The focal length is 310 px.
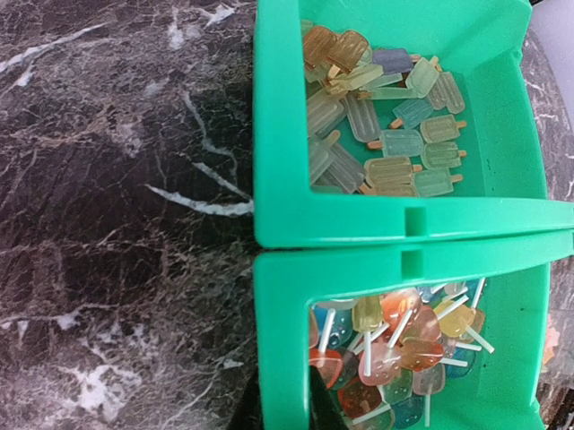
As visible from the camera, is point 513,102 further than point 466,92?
No

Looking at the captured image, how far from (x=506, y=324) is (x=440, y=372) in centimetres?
5.0

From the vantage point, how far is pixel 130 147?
0.388 feet

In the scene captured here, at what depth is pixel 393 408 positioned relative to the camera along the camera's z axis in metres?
0.14

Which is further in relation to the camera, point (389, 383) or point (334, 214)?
point (389, 383)

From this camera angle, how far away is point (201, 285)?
0.413ft

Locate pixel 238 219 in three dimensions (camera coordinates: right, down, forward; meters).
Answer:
(-0.018, 0.001, 0.134)

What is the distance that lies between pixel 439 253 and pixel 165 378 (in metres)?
0.12

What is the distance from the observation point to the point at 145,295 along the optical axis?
0.383ft

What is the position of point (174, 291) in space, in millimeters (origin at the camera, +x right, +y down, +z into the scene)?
(-44, 31, 121)

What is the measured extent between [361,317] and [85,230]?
12.2 cm

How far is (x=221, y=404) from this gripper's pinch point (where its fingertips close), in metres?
0.06

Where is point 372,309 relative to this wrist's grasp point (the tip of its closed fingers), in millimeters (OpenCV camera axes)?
(38, -14, 33)

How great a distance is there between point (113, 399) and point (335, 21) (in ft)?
0.69

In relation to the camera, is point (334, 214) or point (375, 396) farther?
point (375, 396)

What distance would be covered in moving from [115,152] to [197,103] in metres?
0.04

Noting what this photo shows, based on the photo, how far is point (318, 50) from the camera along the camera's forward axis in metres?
0.13

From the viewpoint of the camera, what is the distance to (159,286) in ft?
0.39

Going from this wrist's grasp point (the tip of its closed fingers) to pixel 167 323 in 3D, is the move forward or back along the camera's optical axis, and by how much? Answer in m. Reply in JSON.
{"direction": "forward", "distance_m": 0.026}

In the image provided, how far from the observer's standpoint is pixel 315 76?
13.6cm

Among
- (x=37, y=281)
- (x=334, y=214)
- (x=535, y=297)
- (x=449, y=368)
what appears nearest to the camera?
(x=334, y=214)

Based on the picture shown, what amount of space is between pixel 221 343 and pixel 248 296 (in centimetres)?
2.5

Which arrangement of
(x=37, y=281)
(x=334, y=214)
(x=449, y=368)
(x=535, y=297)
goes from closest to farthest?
(x=334, y=214) < (x=37, y=281) < (x=535, y=297) < (x=449, y=368)

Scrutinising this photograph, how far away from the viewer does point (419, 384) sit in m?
0.14

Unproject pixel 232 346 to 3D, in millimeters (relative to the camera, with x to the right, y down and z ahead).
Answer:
(-21, 58, 128)

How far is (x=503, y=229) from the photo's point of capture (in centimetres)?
7.3

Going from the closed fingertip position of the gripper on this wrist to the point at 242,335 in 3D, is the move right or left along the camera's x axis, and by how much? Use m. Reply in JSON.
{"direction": "left", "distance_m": 0.019}
